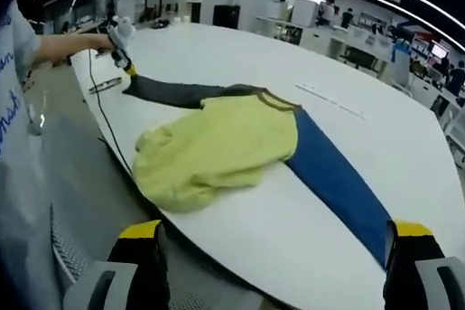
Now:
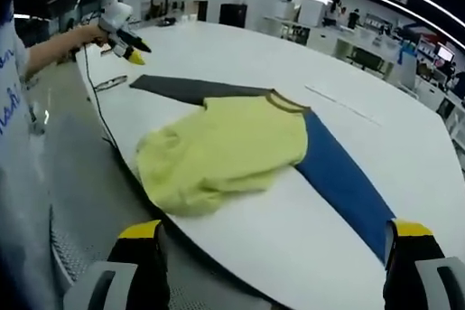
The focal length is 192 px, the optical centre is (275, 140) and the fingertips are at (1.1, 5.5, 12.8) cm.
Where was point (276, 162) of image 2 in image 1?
[266, 158]
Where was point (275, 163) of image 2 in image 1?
[266, 159]
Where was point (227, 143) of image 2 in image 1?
[220, 140]
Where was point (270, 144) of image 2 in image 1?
[261, 141]
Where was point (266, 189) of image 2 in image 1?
[256, 185]
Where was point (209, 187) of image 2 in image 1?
[201, 182]
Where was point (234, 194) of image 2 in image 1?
[224, 190]
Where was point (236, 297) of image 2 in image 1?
[226, 289]
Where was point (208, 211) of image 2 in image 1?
[199, 206]
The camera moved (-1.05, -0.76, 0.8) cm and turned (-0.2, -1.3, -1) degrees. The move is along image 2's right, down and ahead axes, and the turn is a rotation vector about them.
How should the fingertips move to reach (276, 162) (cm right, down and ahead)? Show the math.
Same point in image 1: (266, 158)
Lens distortion: small
Without the rotation = (266, 158) rotated by (0.2, 1.3, 1) degrees = (270, 157)
Disparity in x = 270 - 276 = -6 px, too small to triangulate
Estimated depth ≈ 33.7 cm
Right of the camera = (x - centre x) × depth / focal length = (276 - 275) × 33.7 / 192 = 0.2 cm
Down from the camera = (y - centre y) × depth / focal length = (162 - 140) × 33.7 / 192 = 3.9 cm
Offset = (right, down, depth) - fingertips = (0.2, 3.9, 33.7) - (1.1, 5.5, 12.8) = (-0.9, -1.6, 20.9) cm
Would closing now pinch that exact spot? no
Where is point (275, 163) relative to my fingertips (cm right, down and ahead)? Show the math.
Same point in image 1: (266, 159)
Lens distortion: small
Without the rotation = (266, 159) rotated by (0.2, 1.3, 1) degrees = (270, 158)
Disparity in x = 270 - 275 = -5 px, too small to triangulate
Estimated depth ≈ 33.5 cm
Right of the camera = (x - centre x) × depth / focal length = (275 - 275) × 33.5 / 192 = 0.0 cm
Down from the camera = (y - centre y) × depth / focal length = (163 - 140) × 33.5 / 192 = 4.0 cm
Offset = (right, down, depth) - fingertips = (0.0, 4.0, 33.5) - (1.1, 5.5, 12.8) = (-1.1, -1.5, 20.7) cm
Would closing now pinch that exact spot? no
